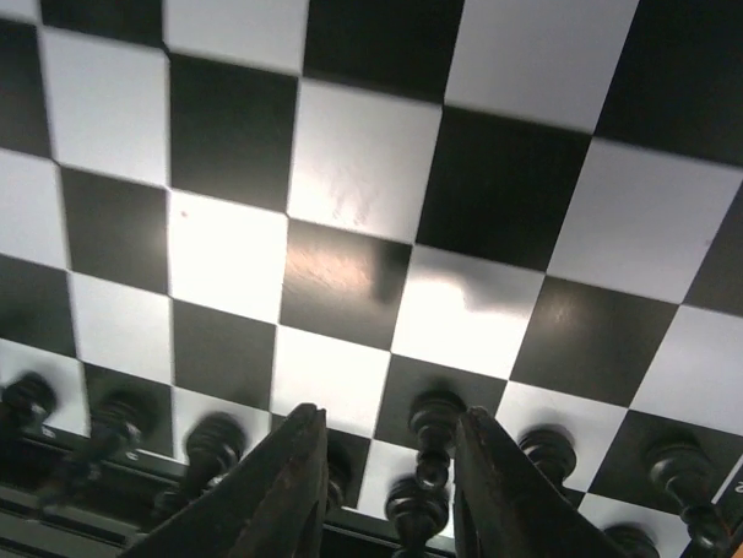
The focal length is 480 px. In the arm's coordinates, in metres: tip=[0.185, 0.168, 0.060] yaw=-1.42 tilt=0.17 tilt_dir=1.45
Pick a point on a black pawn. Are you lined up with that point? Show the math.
Black pawn: pixel (216, 440)
Spot straight below the gripper: (417, 344)
Gap right in the image ≈ -0.059 m
Gap up in the image ≈ -0.037 m
Image right, in the arm's axes = (cos(yaw), sin(yaw)) = (cos(-1.42), sin(-1.42)) = (0.150, -0.989)
Image up, in the arm's axes = (-sin(yaw), cos(yaw)) = (0.989, 0.150)
Move = gap right × image right + gap up × image up = -0.059 × (0.150, -0.989) + (-0.037) × (0.989, 0.150) = (-0.045, 0.053) m
Target = tip + move = (0.185, 0.168) + (-0.045, 0.053) = (0.140, 0.221) m
Distance to move = √((-0.045)² + 0.053²) = 0.070 m
Lined up (within 0.02 m)? 0.070 ≥ 0.02, so no
